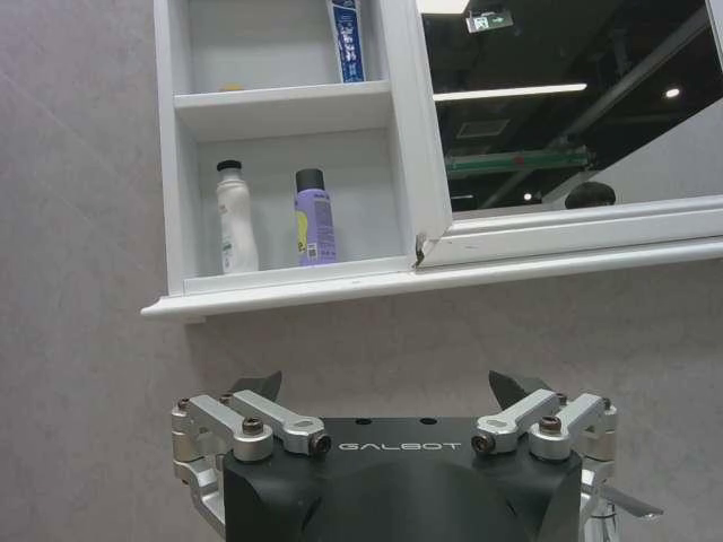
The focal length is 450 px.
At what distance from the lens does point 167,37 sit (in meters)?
0.534

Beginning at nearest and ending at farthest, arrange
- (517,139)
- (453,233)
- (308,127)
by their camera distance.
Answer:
(453,233)
(517,139)
(308,127)

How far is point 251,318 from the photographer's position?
590 mm

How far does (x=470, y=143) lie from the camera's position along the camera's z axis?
0.560 m

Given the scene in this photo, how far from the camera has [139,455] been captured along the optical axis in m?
0.558

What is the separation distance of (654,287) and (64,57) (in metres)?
0.907

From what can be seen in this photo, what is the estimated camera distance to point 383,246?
61.2 cm

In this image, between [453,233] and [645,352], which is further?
[645,352]

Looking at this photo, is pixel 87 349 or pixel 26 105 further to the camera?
pixel 26 105

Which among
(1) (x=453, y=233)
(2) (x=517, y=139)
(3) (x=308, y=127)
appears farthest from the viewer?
(3) (x=308, y=127)

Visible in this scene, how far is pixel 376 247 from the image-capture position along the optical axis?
61.2 cm

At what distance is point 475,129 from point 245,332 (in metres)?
0.396

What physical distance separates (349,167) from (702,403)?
1.932ft

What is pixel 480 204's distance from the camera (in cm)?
55.3

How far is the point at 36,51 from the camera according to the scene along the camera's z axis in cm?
63.3

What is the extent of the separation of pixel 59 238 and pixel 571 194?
68.1 cm

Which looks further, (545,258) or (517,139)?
(517,139)

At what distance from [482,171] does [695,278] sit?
1.190 feet

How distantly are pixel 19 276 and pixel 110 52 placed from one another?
1.118 ft

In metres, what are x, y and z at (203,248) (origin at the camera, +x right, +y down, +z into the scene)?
(-0.208, -0.036, 0.584)

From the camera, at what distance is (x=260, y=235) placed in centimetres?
60.4

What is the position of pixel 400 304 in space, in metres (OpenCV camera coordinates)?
(0.051, 0.038, 0.601)

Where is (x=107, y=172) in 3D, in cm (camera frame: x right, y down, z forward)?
(-35.3, -14.5, 61.3)
